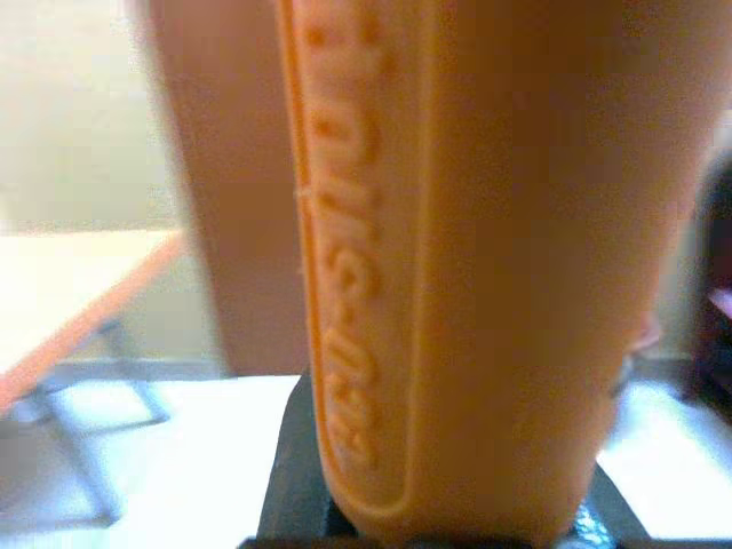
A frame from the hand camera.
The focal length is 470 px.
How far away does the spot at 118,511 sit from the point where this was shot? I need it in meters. 0.972 m
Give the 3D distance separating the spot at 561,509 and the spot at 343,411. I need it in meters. 0.032 m
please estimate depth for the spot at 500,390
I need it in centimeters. 5.3 cm
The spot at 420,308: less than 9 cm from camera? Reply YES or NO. YES
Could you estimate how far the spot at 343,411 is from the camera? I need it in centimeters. 6.4 cm
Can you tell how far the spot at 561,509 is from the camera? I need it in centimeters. 6.2 cm
